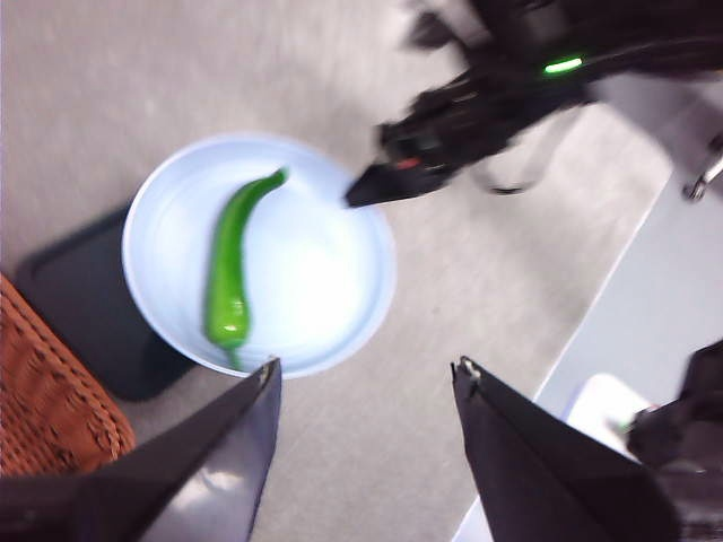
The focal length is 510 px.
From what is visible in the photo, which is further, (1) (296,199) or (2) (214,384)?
(1) (296,199)

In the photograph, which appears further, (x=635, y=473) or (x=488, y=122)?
(x=488, y=122)

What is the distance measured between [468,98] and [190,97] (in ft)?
1.268

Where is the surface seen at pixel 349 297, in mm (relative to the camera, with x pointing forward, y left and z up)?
(487, 19, -25)

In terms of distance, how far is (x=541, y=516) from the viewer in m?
0.074

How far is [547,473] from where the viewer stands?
6.9cm

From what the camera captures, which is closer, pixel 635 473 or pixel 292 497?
pixel 635 473

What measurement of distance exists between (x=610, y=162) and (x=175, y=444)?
0.800 metres

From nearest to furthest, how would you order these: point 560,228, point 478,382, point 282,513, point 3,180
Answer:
point 478,382, point 282,513, point 3,180, point 560,228

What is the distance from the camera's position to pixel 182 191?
428 mm

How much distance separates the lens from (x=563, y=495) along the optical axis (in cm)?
6.8

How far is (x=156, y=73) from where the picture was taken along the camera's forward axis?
0.599 metres

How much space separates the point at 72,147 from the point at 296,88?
269mm

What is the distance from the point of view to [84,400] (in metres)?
0.341

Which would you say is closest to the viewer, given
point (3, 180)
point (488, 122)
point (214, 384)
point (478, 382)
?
point (478, 382)

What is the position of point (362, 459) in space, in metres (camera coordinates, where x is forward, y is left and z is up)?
(0.430, 0.007, -0.157)

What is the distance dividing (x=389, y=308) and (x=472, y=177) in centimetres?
23.9

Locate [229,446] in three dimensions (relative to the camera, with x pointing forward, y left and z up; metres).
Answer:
(0.084, 0.023, -0.029)

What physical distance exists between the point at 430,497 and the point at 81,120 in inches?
19.83

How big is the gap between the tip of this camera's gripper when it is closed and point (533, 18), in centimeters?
24.9

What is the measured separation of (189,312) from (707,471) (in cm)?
41.4

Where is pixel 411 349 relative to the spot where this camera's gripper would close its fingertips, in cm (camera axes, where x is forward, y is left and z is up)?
(36.5, -4.1, -4.9)

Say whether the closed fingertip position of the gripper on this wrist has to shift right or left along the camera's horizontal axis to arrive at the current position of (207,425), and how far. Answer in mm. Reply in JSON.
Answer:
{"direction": "left", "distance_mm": 27}

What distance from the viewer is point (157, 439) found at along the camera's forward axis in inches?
3.09

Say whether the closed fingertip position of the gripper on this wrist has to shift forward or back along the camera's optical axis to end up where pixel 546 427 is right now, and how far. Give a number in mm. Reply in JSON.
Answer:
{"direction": "back", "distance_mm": 49}

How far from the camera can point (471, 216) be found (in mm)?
619

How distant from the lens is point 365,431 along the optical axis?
17.45 inches
